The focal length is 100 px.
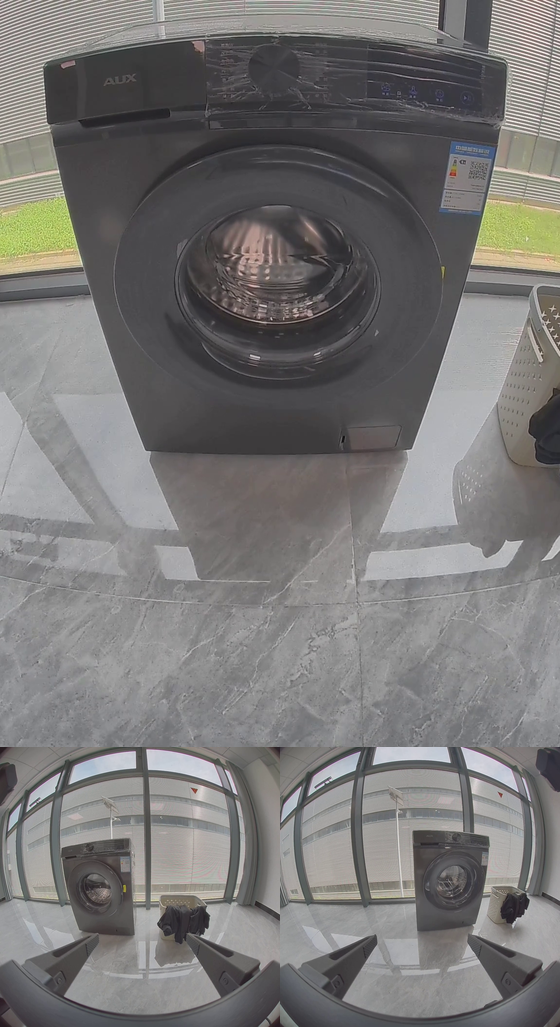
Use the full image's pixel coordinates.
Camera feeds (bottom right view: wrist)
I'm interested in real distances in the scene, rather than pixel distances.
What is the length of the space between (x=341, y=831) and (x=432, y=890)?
1.554 meters

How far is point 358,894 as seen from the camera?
1.389 m

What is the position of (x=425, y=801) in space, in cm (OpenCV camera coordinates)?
(6.8, -112.3, 101.8)

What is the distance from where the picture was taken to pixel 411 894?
1.439 m

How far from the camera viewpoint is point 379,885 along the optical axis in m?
1.375

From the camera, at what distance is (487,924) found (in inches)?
34.03

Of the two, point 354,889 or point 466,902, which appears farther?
point 354,889

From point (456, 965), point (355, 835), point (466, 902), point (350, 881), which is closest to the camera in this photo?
point (456, 965)

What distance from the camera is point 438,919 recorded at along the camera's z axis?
804mm

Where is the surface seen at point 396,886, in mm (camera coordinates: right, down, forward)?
(-343, -11, 1391)

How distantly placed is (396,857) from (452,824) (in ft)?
2.883

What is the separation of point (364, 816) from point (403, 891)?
121.9cm

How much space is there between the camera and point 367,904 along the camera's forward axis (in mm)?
1310

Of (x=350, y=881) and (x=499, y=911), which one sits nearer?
(x=499, y=911)

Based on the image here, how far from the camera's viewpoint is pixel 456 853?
63.0 cm

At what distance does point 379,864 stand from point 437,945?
47.40 inches

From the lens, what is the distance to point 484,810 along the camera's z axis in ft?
3.449
